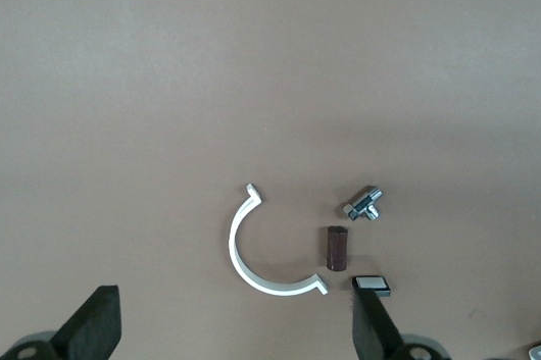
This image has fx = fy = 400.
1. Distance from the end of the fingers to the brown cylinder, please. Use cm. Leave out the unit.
42.9
